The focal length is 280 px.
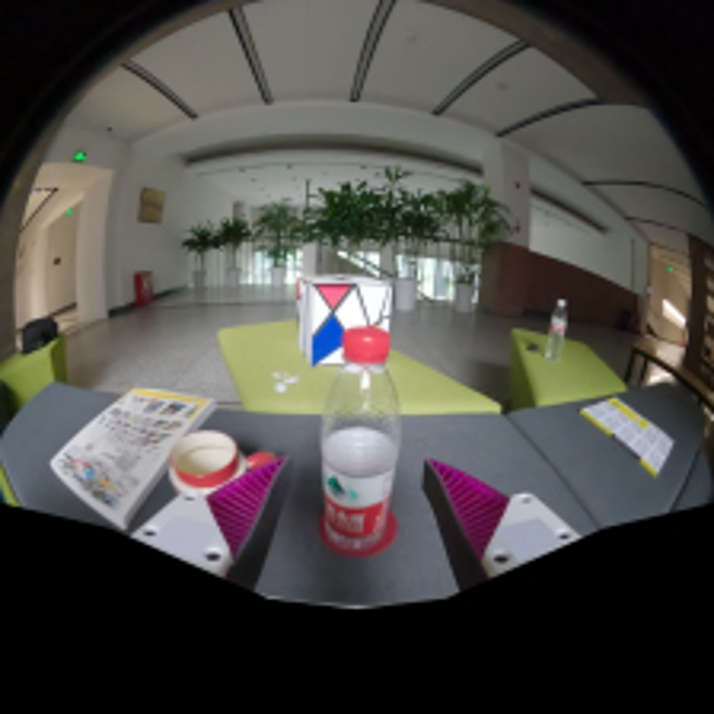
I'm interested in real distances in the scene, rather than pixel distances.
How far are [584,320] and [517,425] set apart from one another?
5.914 metres

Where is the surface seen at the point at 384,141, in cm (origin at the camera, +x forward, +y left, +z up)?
(390.1, -47.9, 386.4)

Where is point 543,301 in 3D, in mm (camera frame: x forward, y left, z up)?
(4053, -3282, 966)

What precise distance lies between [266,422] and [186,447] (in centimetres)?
21.1

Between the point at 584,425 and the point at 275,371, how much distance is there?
2.480ft

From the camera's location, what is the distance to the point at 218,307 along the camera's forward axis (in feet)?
11.552

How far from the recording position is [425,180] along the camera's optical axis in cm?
548.1

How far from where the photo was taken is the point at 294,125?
10.633 feet

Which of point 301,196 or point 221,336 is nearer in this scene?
point 221,336

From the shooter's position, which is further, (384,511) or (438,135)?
(438,135)

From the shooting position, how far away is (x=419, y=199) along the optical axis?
3200 millimetres

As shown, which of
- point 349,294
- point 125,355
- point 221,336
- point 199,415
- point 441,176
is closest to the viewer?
point 199,415

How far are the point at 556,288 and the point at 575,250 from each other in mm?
4529

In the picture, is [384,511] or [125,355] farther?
[125,355]

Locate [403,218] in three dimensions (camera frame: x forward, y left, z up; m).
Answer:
(3.279, -0.592, 1.785)

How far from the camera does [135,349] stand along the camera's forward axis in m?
1.818

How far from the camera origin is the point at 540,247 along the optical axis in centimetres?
640.6

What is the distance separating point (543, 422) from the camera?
486 mm

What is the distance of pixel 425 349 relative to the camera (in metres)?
2.154

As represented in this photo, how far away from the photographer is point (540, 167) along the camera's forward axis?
3.325 m

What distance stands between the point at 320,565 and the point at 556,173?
20.051 feet

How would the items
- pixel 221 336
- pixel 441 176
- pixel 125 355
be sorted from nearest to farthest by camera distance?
pixel 221 336 < pixel 125 355 < pixel 441 176

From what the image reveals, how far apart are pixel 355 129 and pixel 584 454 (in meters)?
5.006
